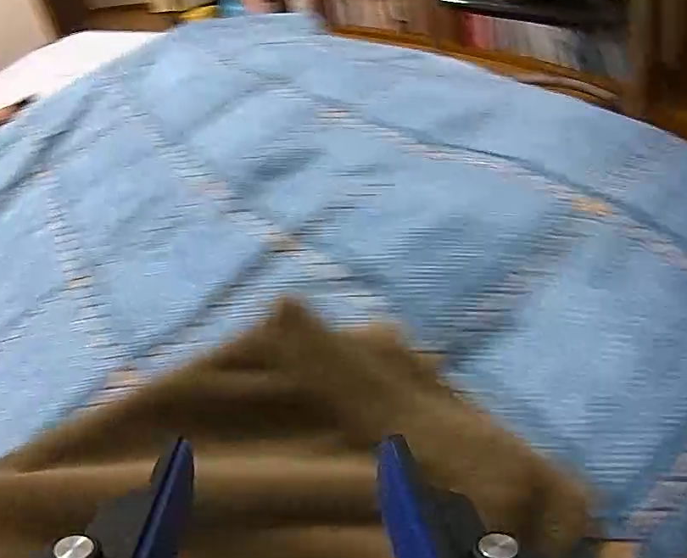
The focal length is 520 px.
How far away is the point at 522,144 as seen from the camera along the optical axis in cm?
32.6

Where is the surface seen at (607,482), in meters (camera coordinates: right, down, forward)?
(0.106, 0.077, 0.175)

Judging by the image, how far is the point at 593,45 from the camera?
1.579 meters

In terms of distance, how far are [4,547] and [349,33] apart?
2.620m

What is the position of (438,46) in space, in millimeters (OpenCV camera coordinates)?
(427, -995, 2056)

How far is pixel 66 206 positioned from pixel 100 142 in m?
0.119

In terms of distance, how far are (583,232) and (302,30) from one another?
571mm

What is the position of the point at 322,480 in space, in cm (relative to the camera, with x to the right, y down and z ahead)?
(-0.6, 7.2, 17.8)

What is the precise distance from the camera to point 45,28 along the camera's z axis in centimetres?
311.0

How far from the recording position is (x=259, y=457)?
191mm

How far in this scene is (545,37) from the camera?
1.721 metres

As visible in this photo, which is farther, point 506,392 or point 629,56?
point 629,56

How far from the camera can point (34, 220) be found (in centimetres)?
44.6

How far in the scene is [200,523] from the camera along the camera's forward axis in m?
0.170

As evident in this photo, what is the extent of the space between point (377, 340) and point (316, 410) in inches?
1.60

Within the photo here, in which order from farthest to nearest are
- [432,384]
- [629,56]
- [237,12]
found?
[237,12], [629,56], [432,384]

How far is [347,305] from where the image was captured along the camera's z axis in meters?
0.268

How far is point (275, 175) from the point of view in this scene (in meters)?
0.396

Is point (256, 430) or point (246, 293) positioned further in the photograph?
point (246, 293)

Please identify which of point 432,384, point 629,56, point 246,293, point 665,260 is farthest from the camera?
point 629,56

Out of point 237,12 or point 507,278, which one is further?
point 237,12

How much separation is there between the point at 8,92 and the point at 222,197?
6.079 ft

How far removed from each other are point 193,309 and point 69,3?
235.81 inches
